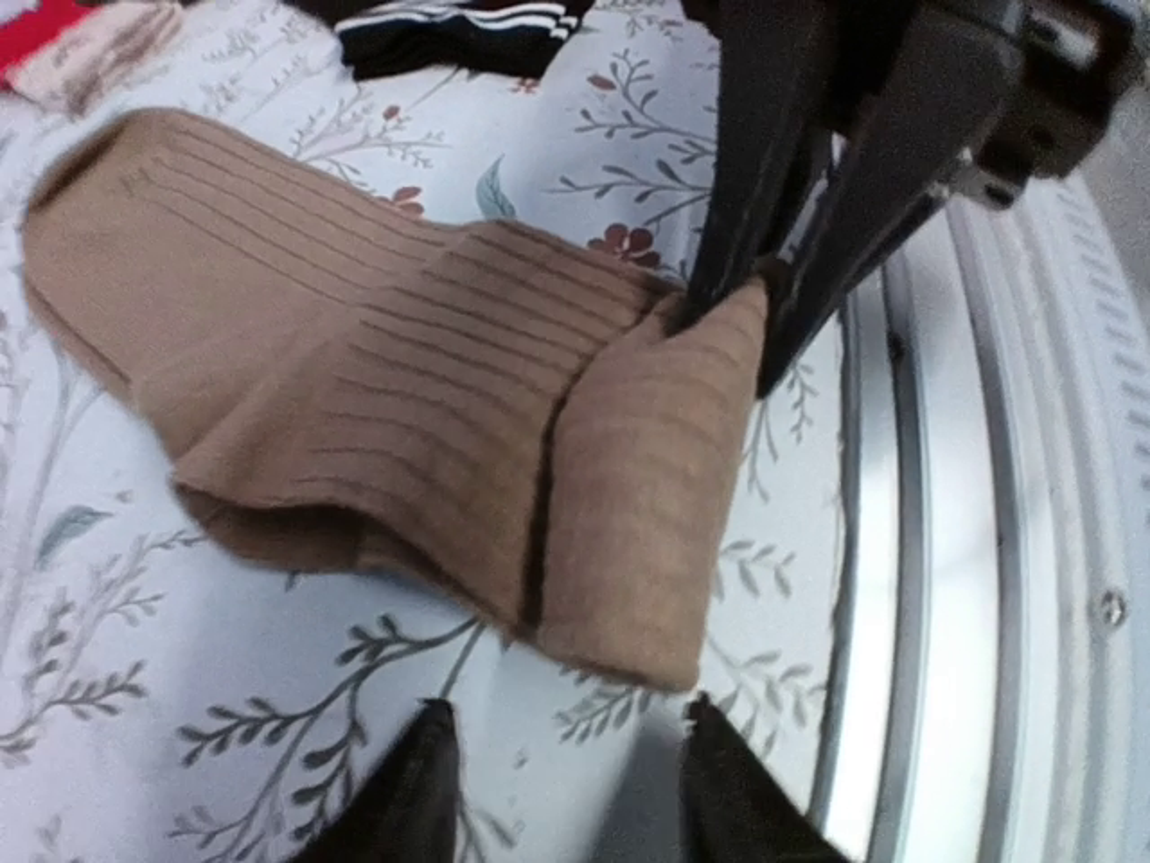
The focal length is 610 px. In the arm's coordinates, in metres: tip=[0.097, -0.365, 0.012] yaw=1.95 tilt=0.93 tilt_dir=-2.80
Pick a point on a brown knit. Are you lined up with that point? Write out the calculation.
Brown knit: pixel (469, 409)
Spot straight below the gripper: (569, 733)
Offset right in the picture ≈ -0.019 m
Offset up in the picture ≈ 0.056 m
Picture right, in the arm's axes = (cos(yaw), sin(yaw)) = (cos(1.95), sin(1.95)) = (-0.370, 0.929)
Picture up, in the arm's axes = (-sin(yaw), cos(yaw)) = (-0.929, -0.370)
Move = offset right × picture right + offset up × picture up = -0.019 × (-0.370, 0.929) + 0.056 × (-0.929, -0.370) = (-0.045, -0.038) m
Target = tip + move = (0.097, -0.365) + (-0.045, -0.038) = (0.052, -0.403) m
Distance to move = √((-0.045)² + (-0.038)²) = 0.059 m
Lined up (within 0.02 m)? 0.059 ≥ 0.02, so no
